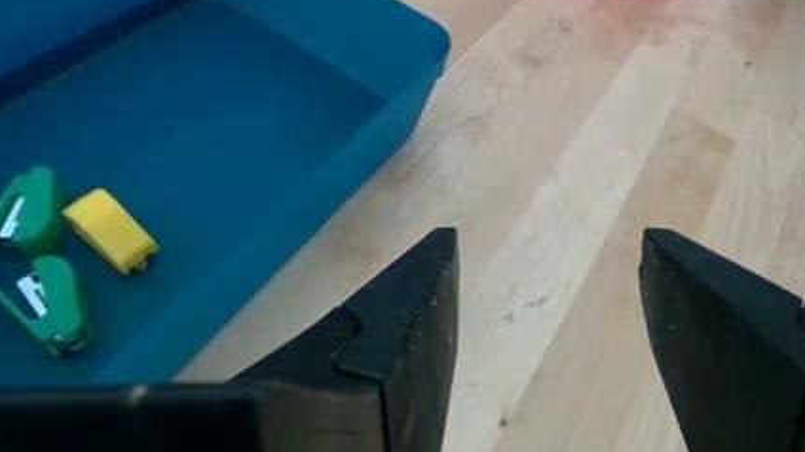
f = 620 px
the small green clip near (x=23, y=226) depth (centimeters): 26.3
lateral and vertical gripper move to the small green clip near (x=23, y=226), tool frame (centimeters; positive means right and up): (-21.0, -7.0)
